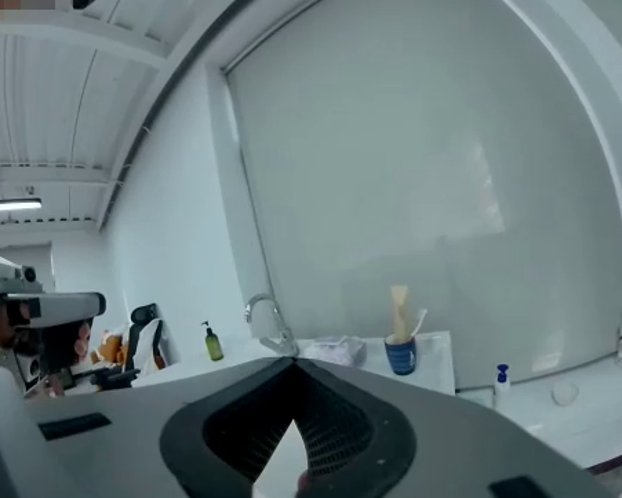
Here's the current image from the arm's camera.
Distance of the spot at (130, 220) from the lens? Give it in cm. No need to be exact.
The camera is 182 centimetres from the spot at (130, 220).
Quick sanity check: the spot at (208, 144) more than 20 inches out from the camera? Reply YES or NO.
YES.
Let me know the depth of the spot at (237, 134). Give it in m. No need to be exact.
Approximately 1.11 metres.
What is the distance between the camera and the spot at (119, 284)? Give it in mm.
The depth is 2414 millimetres.
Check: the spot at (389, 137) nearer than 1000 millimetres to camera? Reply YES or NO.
YES.
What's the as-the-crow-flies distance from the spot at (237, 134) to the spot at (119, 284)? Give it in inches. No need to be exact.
It's about 120 inches.
